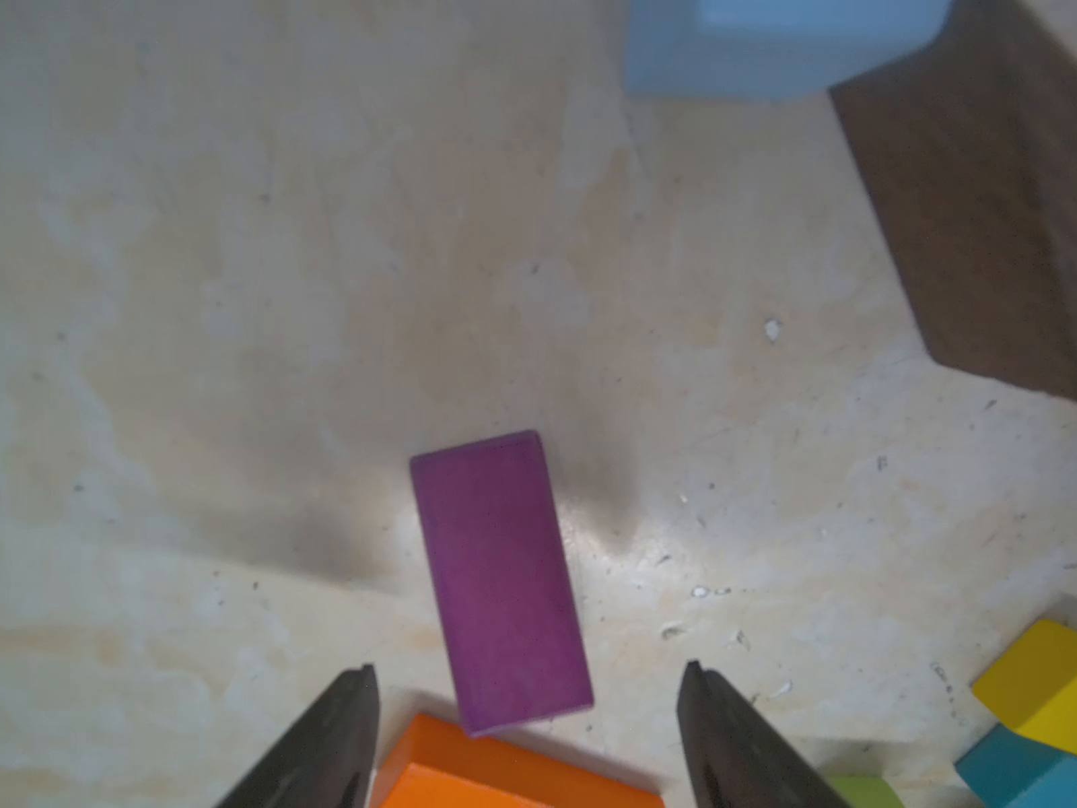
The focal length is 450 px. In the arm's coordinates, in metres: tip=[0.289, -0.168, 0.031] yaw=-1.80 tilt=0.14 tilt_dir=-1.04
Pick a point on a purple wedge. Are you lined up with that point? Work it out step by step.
Purple wedge: pixel (501, 581)
Spot straight below the gripper: (517, 685)
Offset right in the image ≈ -0.002 m
Offset up in the image ≈ 0.019 m
Image right, in the arm's axes = (cos(yaw), sin(yaw)) = (cos(-1.80), sin(-1.80)) = (-0.227, -0.974)
Image up, in the arm's axes = (-sin(yaw), cos(yaw)) = (0.974, -0.227)
Move = offset right × image right + offset up × image up = -0.002 × (-0.227, -0.974) + 0.019 × (0.974, -0.227) = (0.019, -0.002) m
Goal = tip + move = (0.289, -0.168) + (0.019, -0.002) = (0.308, -0.170) m
Distance to move = √(0.019² + (-0.002)²) = 0.019 m
Lined up (within 0.02 m)? 0.019 < 0.02, so yes
